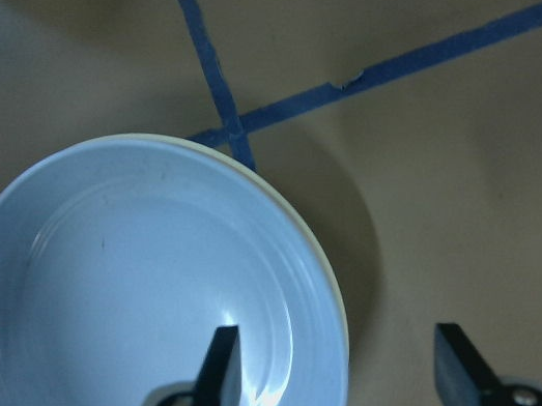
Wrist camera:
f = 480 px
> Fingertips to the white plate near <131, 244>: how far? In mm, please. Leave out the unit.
141
